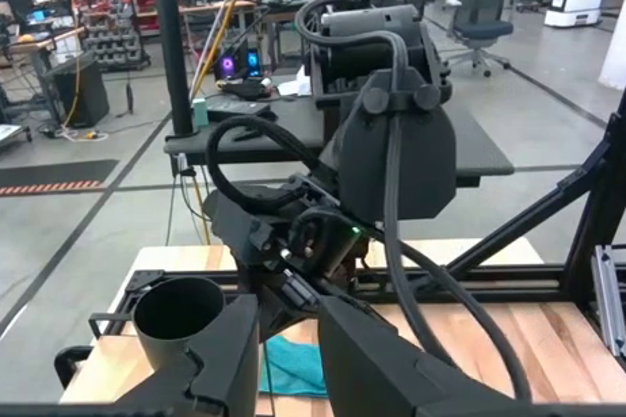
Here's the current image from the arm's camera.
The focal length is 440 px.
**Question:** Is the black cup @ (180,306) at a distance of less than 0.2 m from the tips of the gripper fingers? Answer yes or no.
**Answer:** no

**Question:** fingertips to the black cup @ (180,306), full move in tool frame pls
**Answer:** left by 0.072 m, down by 0.138 m, forward by 0.253 m

